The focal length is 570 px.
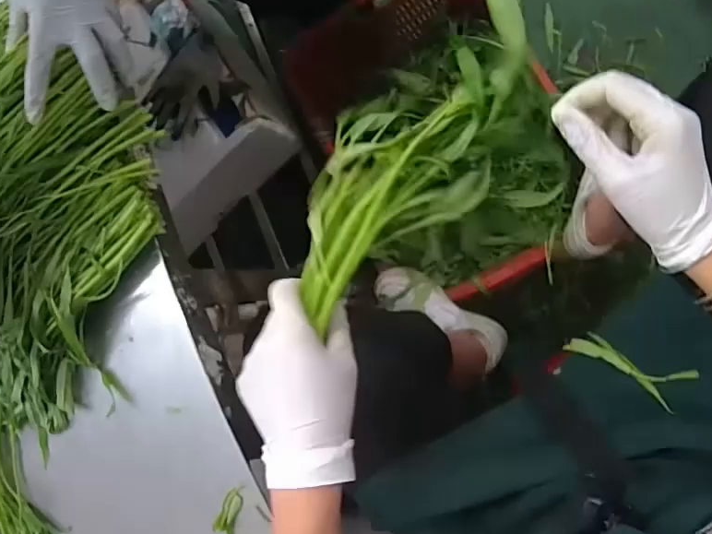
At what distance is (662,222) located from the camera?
0.287 meters

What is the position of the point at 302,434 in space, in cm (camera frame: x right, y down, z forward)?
(-3.5, 10.4, 34.3)

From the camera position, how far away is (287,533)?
0.342 m

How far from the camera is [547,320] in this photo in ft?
3.706

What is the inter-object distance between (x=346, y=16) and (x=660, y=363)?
0.869m

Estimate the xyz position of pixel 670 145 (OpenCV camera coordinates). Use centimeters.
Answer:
(16.7, -6.9, 26.8)

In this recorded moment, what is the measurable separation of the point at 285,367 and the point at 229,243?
90.0 cm

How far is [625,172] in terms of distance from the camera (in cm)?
28.6

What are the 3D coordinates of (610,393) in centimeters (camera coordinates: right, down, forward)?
(22.3, 11.1, 45.4)

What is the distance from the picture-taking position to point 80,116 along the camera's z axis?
0.461 meters

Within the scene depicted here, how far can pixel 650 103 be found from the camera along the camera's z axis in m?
0.269

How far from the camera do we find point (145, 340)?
519 millimetres

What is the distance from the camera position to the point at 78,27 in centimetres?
40.3

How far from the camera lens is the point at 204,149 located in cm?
97.3
